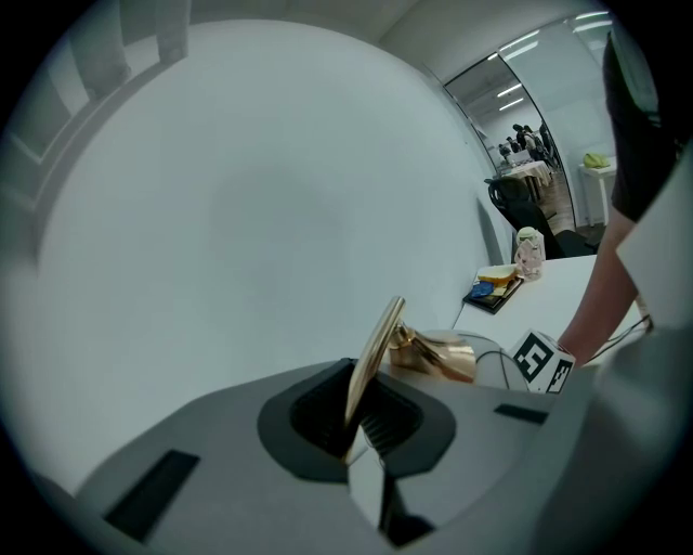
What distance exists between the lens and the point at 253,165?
0.24 meters

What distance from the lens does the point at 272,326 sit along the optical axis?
0.798ft

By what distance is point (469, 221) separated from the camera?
2.157ft

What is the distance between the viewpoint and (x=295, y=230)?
0.893 ft

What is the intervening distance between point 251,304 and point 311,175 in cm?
26.5

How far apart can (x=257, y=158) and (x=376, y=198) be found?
0.27 meters

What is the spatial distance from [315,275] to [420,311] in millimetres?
306

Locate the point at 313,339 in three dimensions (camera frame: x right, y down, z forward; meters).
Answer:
(-0.059, 0.111, 0.275)

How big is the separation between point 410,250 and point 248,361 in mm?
430

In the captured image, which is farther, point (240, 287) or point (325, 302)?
point (325, 302)

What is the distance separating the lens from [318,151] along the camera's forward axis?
0.30 metres

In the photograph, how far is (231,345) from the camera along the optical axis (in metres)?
0.21

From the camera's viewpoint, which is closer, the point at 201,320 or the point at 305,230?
the point at 201,320

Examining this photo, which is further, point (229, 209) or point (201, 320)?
point (229, 209)

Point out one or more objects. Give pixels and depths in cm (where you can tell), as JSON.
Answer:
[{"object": "gold fitting", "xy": [433, 352]}, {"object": "black tray", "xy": [495, 307], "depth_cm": 42.8}]

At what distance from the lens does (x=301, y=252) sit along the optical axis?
276mm

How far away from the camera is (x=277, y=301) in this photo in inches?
9.87

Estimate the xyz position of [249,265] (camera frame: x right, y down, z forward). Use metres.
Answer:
(-0.151, -0.019, 0.233)
